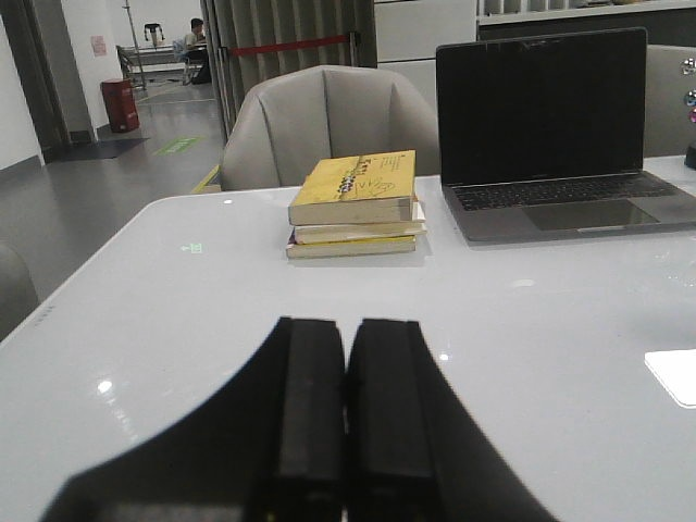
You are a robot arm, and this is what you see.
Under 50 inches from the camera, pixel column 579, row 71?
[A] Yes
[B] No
[A]
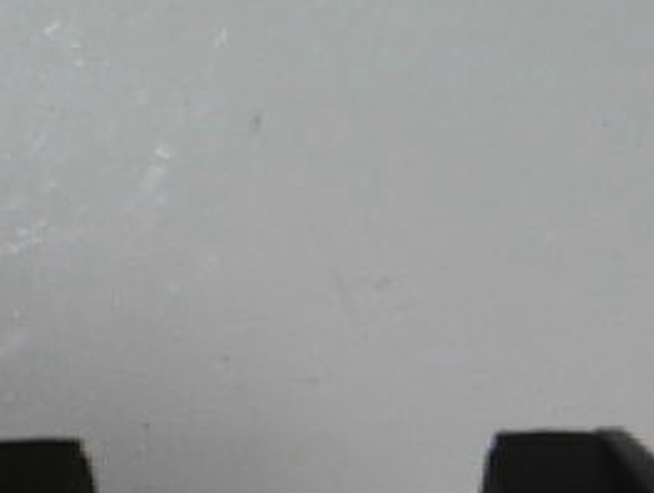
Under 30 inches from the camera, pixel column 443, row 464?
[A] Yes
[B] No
[A]
